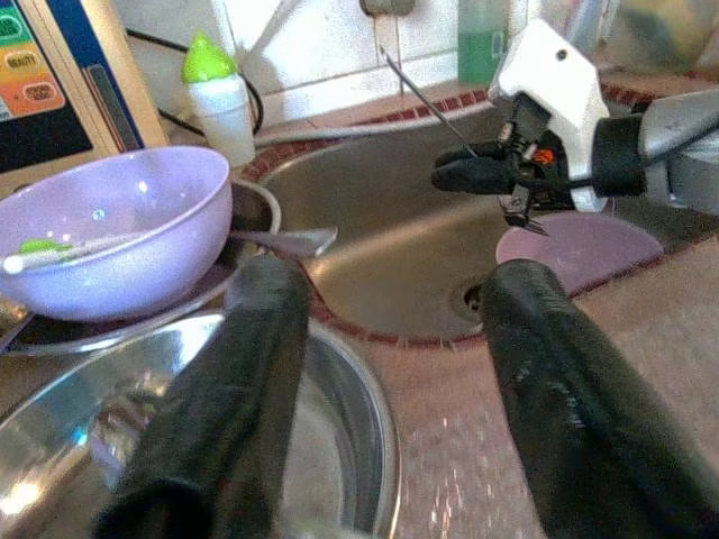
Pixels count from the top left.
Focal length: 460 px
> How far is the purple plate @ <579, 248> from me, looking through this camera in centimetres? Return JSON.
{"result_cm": 43.0}
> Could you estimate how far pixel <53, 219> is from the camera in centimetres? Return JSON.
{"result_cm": 27.5}
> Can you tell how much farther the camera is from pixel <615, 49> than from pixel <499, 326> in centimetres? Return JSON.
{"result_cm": 42.8}
